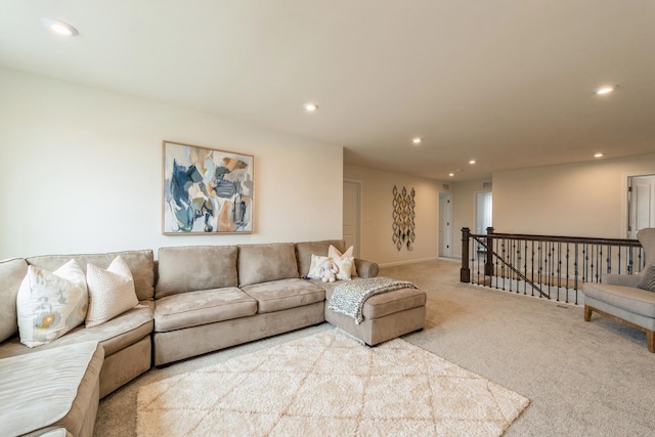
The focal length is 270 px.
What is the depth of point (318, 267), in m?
3.369
